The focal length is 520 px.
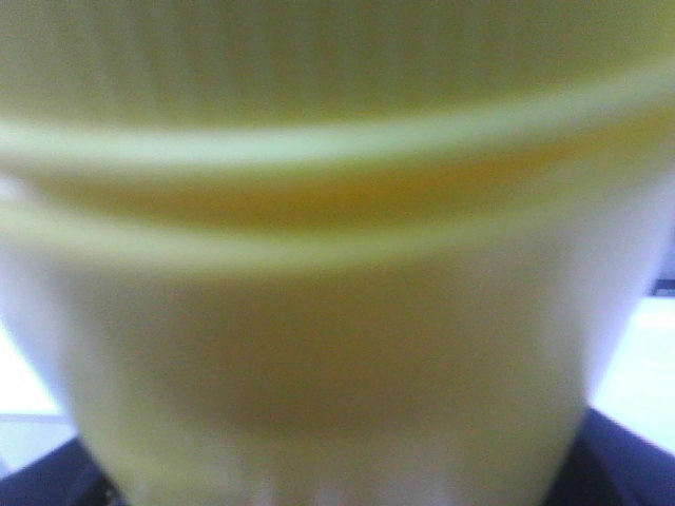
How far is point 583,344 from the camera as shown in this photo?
278mm

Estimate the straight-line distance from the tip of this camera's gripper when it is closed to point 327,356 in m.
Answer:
0.076

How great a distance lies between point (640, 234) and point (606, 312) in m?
0.072

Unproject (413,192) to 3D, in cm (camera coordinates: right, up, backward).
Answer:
(4.6, 2.8, -29.8)

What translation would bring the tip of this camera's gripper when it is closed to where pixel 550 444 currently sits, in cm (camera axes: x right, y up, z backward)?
(4.6, -1.4, -0.3)

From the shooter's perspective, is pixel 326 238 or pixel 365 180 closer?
pixel 326 238

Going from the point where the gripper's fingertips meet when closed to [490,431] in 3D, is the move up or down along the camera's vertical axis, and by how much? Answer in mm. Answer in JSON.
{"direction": "down", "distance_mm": 27}

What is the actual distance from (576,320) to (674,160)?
98 millimetres

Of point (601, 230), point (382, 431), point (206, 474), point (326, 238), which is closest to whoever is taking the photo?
point (206, 474)

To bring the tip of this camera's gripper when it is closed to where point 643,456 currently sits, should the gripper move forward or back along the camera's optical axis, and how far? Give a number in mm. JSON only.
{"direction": "back", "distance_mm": 38}

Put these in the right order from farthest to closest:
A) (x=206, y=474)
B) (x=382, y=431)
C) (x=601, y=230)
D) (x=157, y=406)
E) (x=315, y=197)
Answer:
1. (x=601, y=230)
2. (x=315, y=197)
3. (x=157, y=406)
4. (x=382, y=431)
5. (x=206, y=474)

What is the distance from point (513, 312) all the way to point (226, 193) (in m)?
0.168

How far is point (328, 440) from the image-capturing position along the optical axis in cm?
14.7

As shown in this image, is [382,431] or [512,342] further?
[512,342]

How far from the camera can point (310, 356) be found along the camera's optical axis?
0.628 feet

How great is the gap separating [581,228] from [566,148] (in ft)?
0.233

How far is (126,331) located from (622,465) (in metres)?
0.199

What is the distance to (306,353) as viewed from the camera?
195 mm

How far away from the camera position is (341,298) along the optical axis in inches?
8.90

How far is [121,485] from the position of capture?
6.3 cm

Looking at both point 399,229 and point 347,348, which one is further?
point 399,229

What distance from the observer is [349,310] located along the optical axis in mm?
220

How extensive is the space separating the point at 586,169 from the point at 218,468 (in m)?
0.340

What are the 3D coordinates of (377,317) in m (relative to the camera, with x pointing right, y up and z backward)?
(0.018, -0.032, -0.218)

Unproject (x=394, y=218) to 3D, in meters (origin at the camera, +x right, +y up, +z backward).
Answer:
(0.033, 0.012, -0.285)

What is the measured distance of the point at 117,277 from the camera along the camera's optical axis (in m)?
0.252

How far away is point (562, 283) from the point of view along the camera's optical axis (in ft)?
0.928
